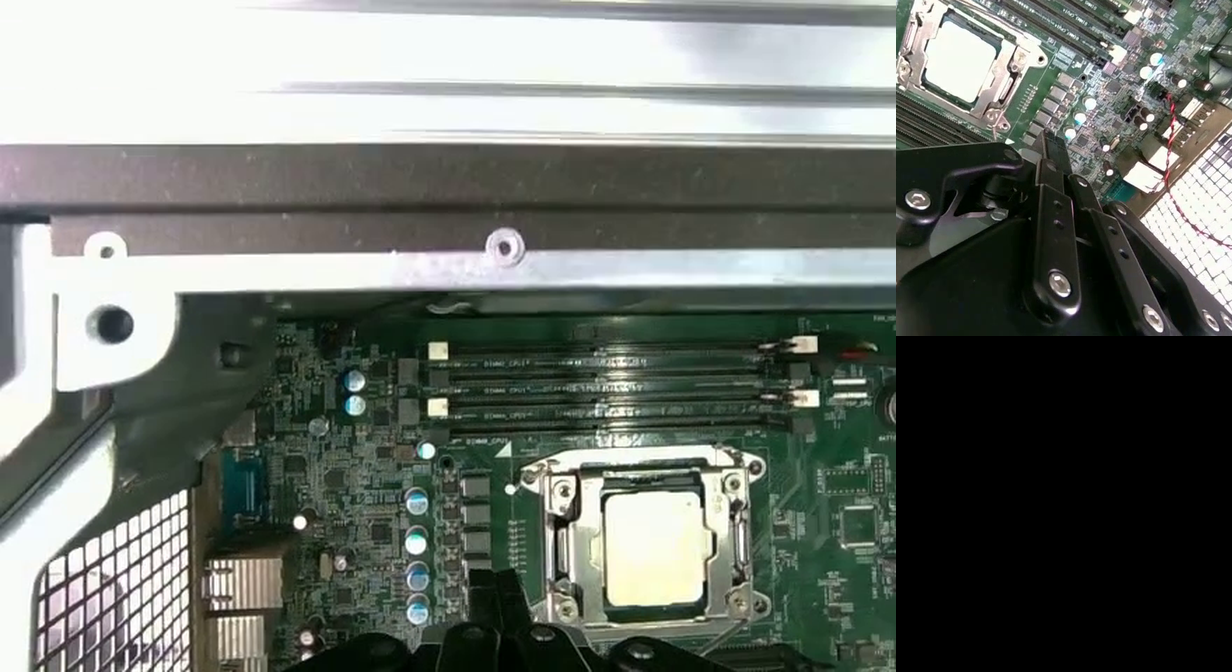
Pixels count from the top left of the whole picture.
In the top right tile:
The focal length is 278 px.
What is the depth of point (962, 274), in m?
0.063
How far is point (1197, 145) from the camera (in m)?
0.179
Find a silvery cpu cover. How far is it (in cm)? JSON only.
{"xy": [1011, 68], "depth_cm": 19.1}
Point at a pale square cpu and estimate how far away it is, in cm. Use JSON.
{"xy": [959, 59], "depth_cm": 18.6}
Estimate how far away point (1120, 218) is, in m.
0.112
